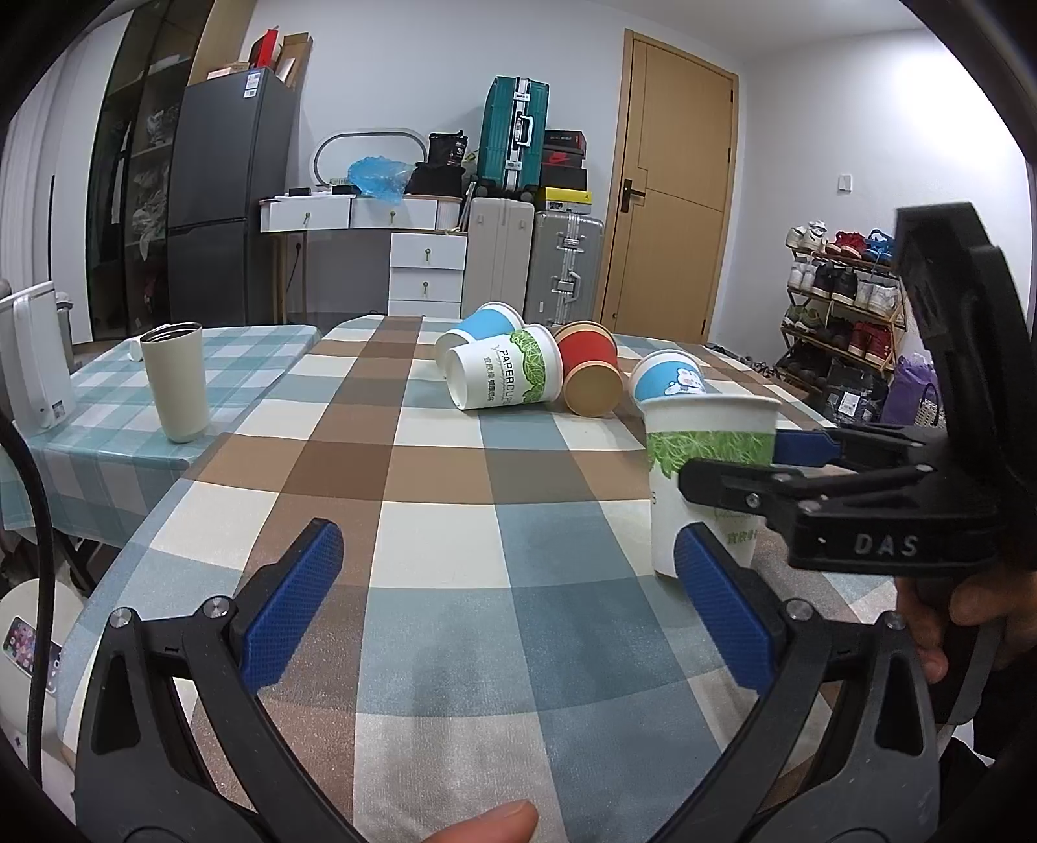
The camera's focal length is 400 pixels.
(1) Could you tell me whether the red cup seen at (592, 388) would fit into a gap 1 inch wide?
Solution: no
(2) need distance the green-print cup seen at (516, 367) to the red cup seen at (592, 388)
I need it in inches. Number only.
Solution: 3.2
